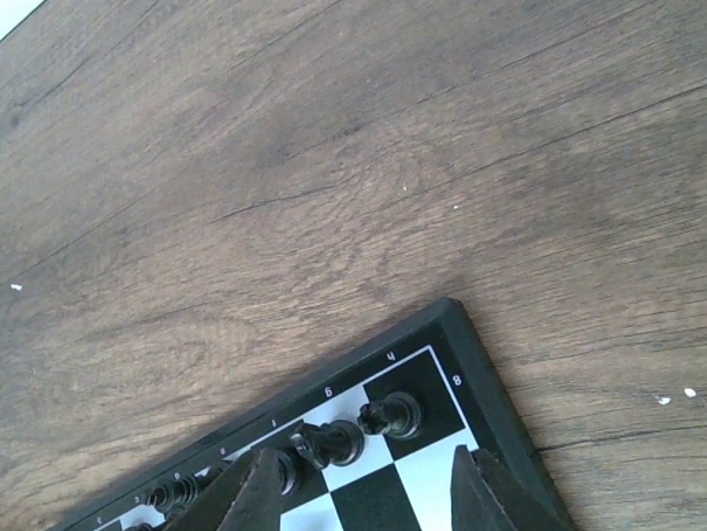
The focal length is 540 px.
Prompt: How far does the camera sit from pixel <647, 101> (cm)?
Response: Approx. 19.3 centimeters.

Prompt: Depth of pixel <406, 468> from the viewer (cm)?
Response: Approx. 19.4 centimeters.

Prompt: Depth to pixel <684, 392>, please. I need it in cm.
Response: Approx. 17.0 centimeters.

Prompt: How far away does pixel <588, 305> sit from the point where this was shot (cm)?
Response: Approx. 19.0 centimeters.

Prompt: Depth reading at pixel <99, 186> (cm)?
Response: Approx. 35.9 centimeters.

